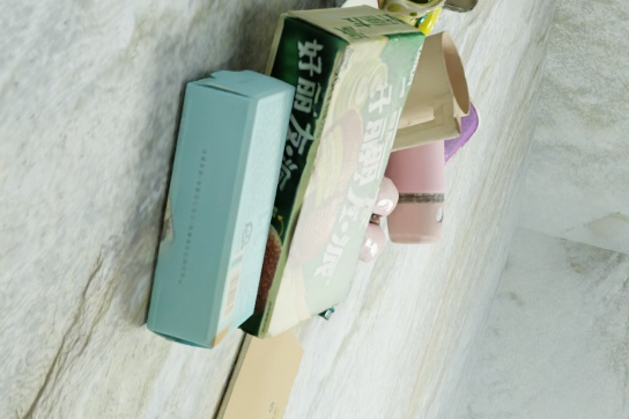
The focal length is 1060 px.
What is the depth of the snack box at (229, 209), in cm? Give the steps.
Opposite edges: (242, 70), (194, 346)
True size ~ 18.6 cm
Apparent size = sqrt((242 - 194)**2 + (346 - 70)**2) = 280 px
Depth = focal length * true size / apparent size = 1060 * 18.6 / 280 = 70.4 cm
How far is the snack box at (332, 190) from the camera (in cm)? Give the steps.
Opposite edges: (360, 7), (261, 336)
True size ~ 25.8 cm
Apparent size = sqrt((360 - 261)**2 + (336 - 7)**2) = 344 px
Depth = focal length * true size / apparent size = 1060 * 25.8 / 344 = 79.5 cm
